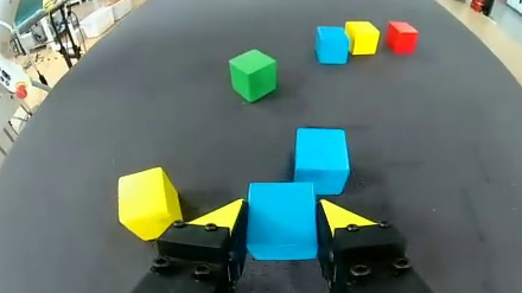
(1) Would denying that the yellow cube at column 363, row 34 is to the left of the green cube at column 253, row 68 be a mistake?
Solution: No
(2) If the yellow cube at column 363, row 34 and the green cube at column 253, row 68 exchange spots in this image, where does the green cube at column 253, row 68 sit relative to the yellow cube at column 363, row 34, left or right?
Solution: Right
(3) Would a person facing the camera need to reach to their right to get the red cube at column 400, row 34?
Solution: No
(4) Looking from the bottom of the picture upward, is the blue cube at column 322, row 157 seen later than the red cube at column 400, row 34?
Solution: No
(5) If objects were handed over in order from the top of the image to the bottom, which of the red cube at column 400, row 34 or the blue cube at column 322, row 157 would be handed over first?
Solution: The red cube
